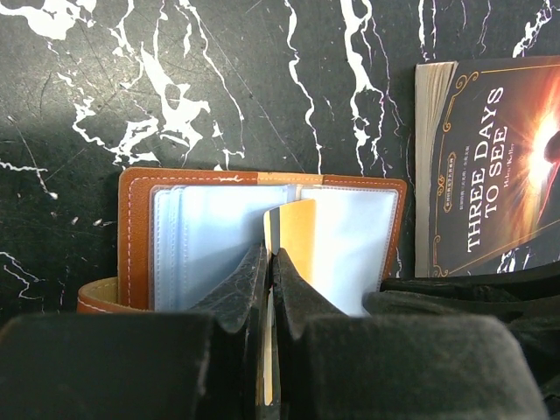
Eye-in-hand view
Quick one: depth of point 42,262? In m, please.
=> I'd say 0.126 m.
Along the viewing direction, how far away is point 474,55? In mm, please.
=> About 220 mm.
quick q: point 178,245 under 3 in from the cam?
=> no
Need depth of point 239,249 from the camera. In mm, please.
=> Approximately 154 mm.
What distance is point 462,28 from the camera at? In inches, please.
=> About 8.3 in from the camera.
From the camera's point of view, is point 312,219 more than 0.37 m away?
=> no
